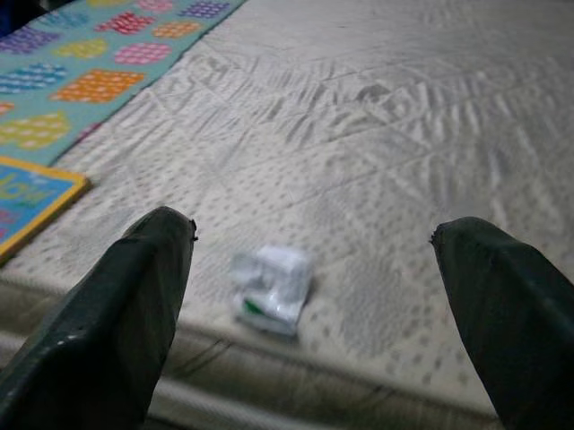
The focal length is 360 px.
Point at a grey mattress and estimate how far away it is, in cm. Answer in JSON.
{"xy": [378, 171], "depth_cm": 48.1}
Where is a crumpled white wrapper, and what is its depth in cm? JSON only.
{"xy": [272, 288], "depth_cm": 32.0}
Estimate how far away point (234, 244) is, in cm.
39.4
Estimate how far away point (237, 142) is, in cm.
53.8
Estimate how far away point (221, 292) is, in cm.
34.9
